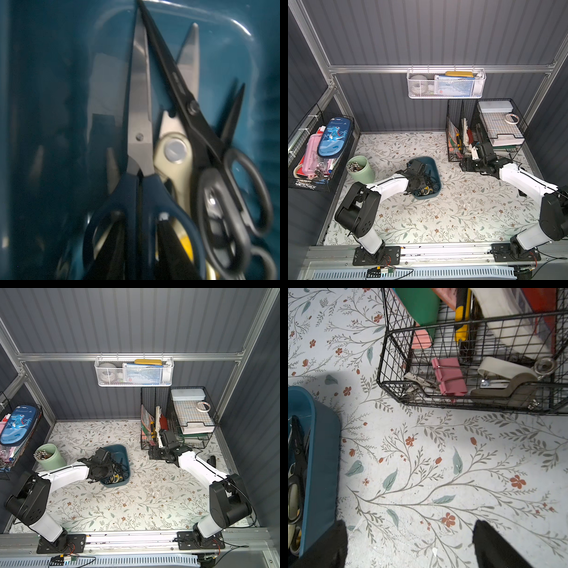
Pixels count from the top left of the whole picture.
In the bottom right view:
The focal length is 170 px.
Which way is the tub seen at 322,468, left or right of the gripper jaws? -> Left, judging by the image.
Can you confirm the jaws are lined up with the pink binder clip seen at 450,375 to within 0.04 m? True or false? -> False.
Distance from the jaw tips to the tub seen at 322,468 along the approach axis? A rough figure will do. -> The tub seen at 322,468 is 11 cm ahead.
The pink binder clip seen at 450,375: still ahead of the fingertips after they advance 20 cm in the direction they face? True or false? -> False.
